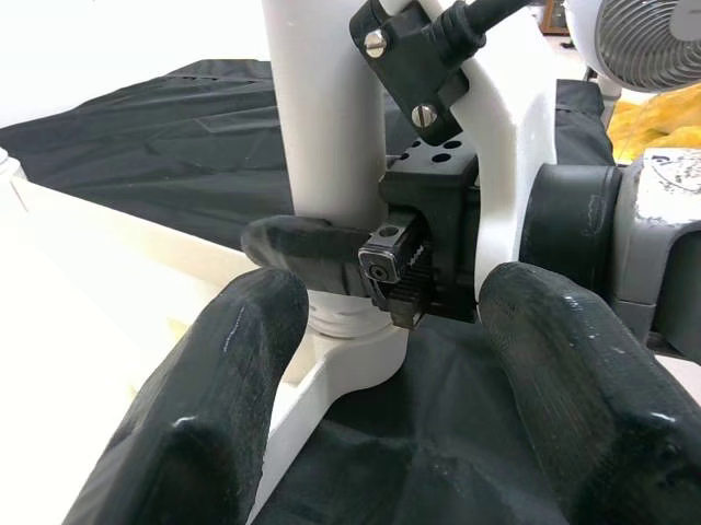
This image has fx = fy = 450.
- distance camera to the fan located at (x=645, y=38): 43.6 cm
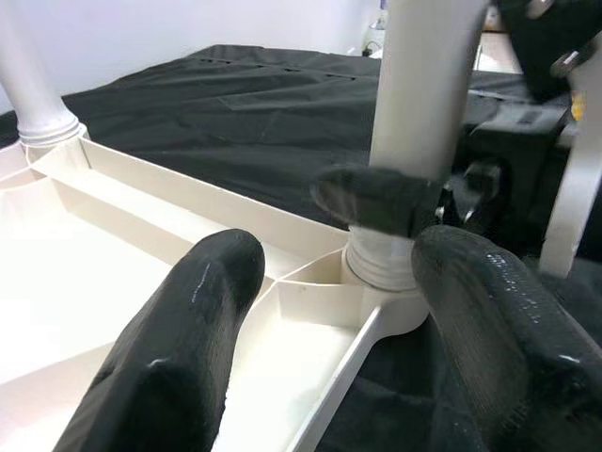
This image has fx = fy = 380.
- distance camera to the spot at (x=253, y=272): 9.4 cm
